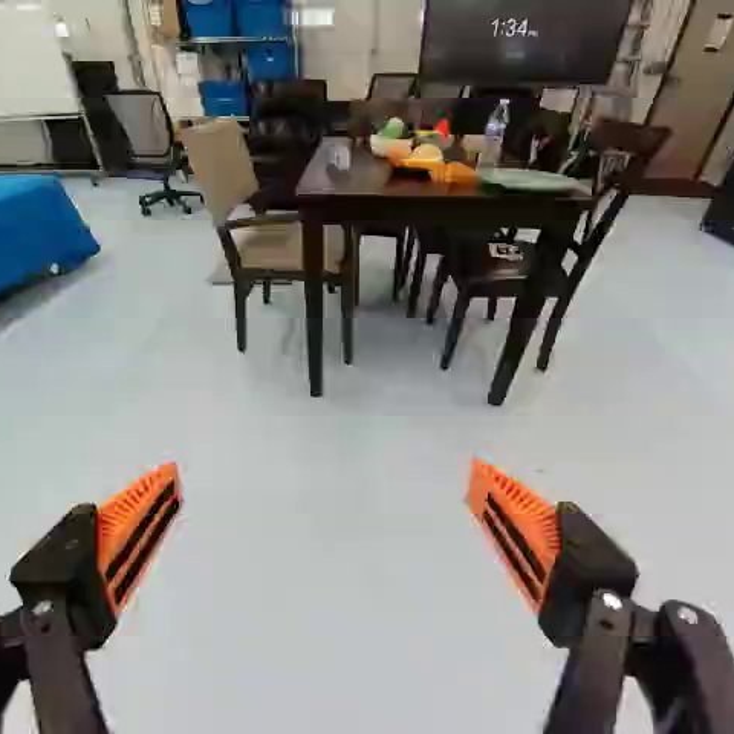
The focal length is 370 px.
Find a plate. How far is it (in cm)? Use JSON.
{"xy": [519, 179], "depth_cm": 97.6}
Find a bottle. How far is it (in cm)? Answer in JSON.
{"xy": [499, 121], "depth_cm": 103.6}
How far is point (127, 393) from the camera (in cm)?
142.4
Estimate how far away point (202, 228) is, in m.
2.842
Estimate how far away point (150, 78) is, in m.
3.808
